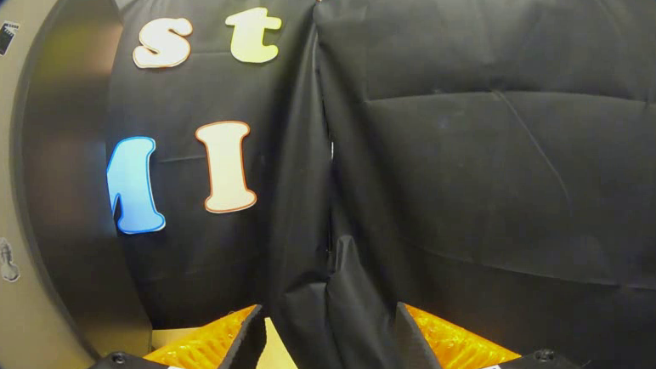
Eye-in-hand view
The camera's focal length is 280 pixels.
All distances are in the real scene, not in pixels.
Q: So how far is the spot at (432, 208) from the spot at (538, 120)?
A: 0.278 m
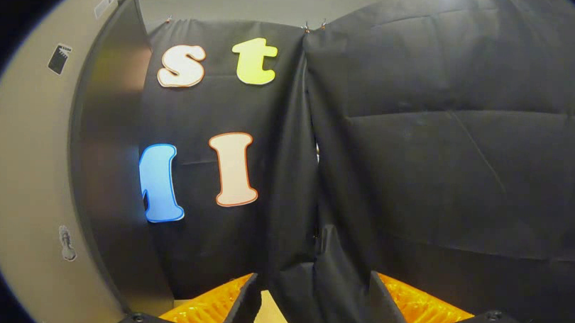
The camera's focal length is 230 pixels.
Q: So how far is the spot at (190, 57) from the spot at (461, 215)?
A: 1.008 m
